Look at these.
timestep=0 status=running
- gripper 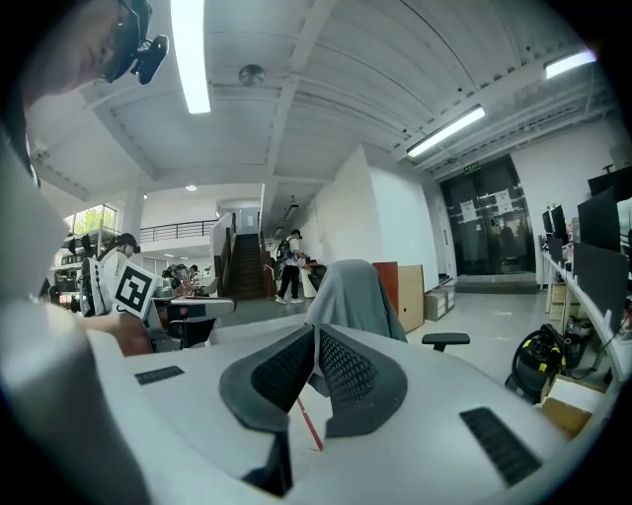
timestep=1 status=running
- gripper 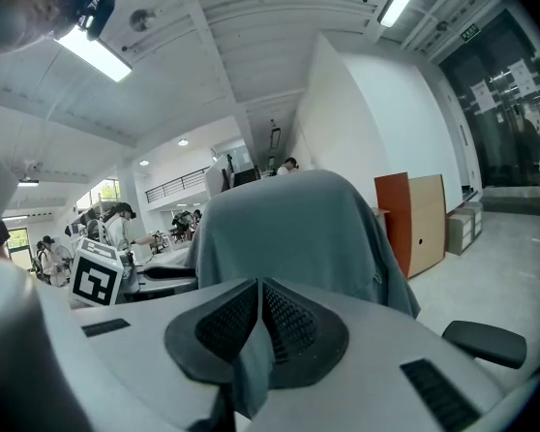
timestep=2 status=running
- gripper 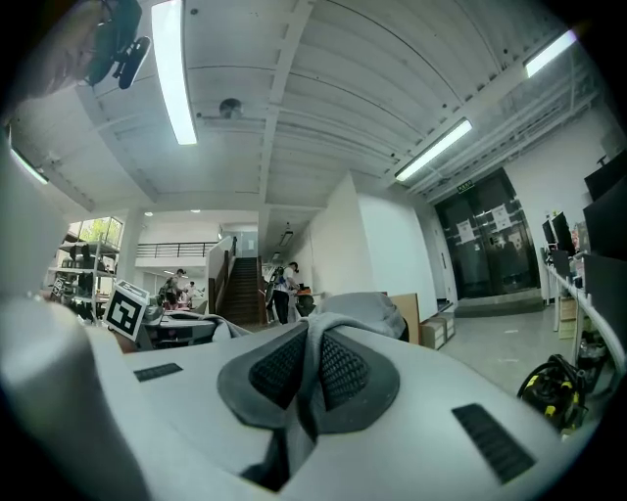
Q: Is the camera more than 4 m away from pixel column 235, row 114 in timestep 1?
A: No
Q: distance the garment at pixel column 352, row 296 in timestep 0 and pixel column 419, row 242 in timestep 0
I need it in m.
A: 2.36
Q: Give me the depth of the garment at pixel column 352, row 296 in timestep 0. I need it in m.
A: 0.51
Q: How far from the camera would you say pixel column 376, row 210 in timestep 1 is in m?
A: 1.29
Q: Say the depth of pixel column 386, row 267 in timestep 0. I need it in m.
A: 1.85
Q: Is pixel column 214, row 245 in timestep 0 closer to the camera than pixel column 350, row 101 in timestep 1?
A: No
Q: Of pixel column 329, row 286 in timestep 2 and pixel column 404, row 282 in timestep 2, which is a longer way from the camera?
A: pixel column 329, row 286 in timestep 2
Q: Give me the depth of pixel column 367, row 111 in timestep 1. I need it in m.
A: 1.10
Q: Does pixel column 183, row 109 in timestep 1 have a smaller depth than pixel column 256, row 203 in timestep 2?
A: Yes
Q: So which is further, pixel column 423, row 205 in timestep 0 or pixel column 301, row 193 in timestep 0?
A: pixel column 301, row 193 in timestep 0
